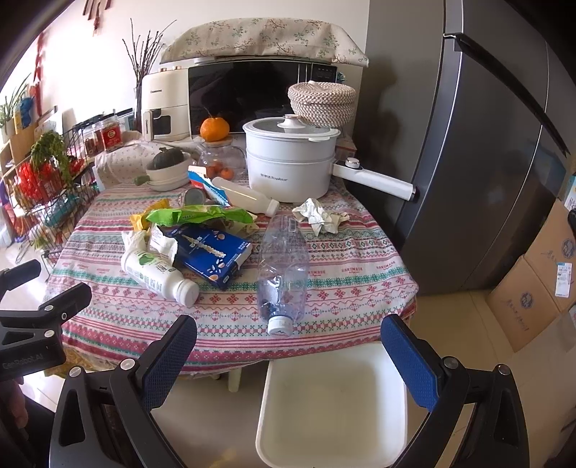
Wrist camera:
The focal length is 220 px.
Question: Say the depth of the surface at (390, 295). Use centimeters.
Answer: 32.9

Question: The surface at (216, 197) is how far from the camera in centimeters?
Answer: 43.2

Question: Camera distance of the surface at (201, 328) in centimeters?
Answer: 28.2

Question: If I'm looking through this camera, how far away is the surface at (270, 274) in centimeters?
Answer: 35.8

Question: How far does the camera sit from the surface at (175, 291) in centimeters?
Answer: 28.9

Question: Between the surface at (390, 295) and the surface at (201, 328), how far is it in centimeters?
Answer: 29.3

Question: At what distance from the camera does the surface at (469, 159) appear in centimeters?
Answer: 34.3

